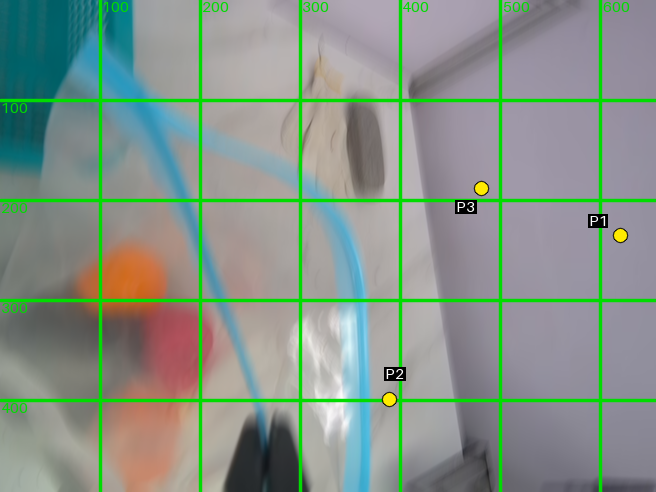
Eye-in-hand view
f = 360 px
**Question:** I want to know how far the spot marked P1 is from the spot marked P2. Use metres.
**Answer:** 0.429 m

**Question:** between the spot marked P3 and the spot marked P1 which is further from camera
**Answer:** The spot marked P3

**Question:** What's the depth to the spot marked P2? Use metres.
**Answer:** 0.592 m

